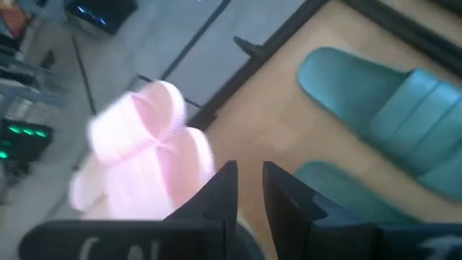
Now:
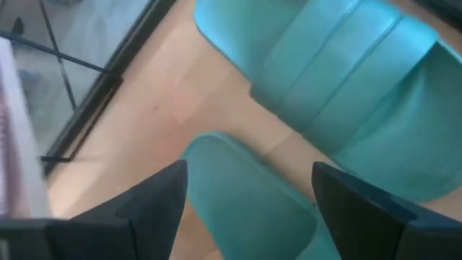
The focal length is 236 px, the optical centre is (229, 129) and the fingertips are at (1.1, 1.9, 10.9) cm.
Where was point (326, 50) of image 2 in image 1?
[416, 113]
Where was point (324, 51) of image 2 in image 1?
[415, 113]
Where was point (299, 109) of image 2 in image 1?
[401, 147]
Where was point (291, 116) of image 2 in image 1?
[397, 150]
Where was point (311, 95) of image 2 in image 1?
[409, 139]
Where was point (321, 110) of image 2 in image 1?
[416, 148]
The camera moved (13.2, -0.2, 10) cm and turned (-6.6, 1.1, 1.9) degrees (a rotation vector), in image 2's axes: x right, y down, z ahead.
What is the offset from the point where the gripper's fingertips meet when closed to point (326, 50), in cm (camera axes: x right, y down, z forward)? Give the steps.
Match in image 1: (416, 113)
Lens distortion: small
Without the rotation = (416, 113) rotated by (6.6, -1.1, -1.9) degrees = (411, 80)
Shift in x = 411 - 326 = 85 px
Pixels from centre = 411 - 229 = 182 px
Depth = (focal length · move right - pixels from centre · move ahead) / shift = (236 · 13.2 - 182 · 10) / 85 = (3115.2 - 1820) / 85 = 1295.2 / 85 = 15.2 cm
Right of the camera = (x - centre x) · depth / focal length = (326 - 229) · 15.2 / 236 = 6.2 cm
Down from the camera = (y - centre y) · depth / focal length = (50 - 129) · 15.2 / 236 = -5.1 cm
From the fingertips = (right, down, depth) - fingertips = (6.2, -5.1, 15.2) - (1.1, 1.9, 10.9) = (5.1, -7.0, 4.3) cm
Would closing now pinch that exact spot? no
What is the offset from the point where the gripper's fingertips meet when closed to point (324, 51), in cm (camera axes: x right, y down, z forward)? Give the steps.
Match in image 1: (415, 113)
Lens distortion: small
Without the rotation = (415, 113) rotated by (6.6, -1.1, -1.9) degrees = (410, 80)
Shift in x = 410 - 324 = 86 px
Pixels from centre = 410 - 229 = 181 px
Depth = (focal length · move right - pixels from centre · move ahead) / shift = (236 · 13.2 - 181 · 10) / 86 = (3115.2 - 1810) / 86 = 1305.2 / 86 = 15.2 cm
Right of the camera = (x - centre x) · depth / focal length = (324 - 229) · 15.2 / 236 = 6.1 cm
Down from the camera = (y - centre y) · depth / focal length = (51 - 129) · 15.2 / 236 = -5.0 cm
From the fingertips = (right, down, depth) - fingertips = (6.1, -5.0, 15.2) - (1.1, 1.9, 10.9) = (5.0, -6.9, 4.3) cm
Would closing now pinch that exact spot? no
